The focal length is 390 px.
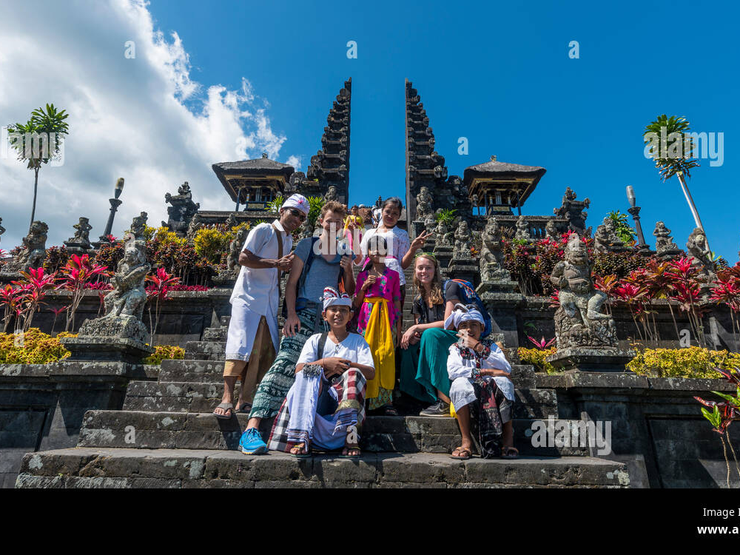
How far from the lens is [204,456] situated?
9.24ft

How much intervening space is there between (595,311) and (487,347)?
1.86 m

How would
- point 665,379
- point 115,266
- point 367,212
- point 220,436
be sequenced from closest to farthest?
point 220,436
point 665,379
point 367,212
point 115,266

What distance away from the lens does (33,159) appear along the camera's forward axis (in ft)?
69.3

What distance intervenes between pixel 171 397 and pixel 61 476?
4.52 ft

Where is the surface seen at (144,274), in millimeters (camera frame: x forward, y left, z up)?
(4729, 2846, 35)

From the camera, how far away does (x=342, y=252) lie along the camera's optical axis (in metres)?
3.86

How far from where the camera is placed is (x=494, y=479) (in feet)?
9.19

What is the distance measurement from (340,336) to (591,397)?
2.79 metres

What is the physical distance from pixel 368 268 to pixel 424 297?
728mm

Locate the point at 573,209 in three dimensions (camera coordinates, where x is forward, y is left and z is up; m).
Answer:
(23.47, -12.06, 4.03)

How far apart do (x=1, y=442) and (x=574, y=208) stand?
25978mm

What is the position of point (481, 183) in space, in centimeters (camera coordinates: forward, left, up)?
(3088, -874, 747)

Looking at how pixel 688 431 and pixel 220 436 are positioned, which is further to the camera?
pixel 688 431

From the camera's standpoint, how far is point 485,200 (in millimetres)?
31504

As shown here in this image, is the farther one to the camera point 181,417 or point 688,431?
point 688,431

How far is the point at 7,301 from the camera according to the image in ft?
21.6

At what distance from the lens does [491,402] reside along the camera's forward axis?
125 inches

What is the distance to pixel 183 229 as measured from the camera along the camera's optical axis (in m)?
19.2

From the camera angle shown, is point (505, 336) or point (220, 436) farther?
point (505, 336)

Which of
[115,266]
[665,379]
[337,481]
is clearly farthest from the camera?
[115,266]

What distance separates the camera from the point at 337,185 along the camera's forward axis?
2357 cm

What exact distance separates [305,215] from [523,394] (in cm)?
293
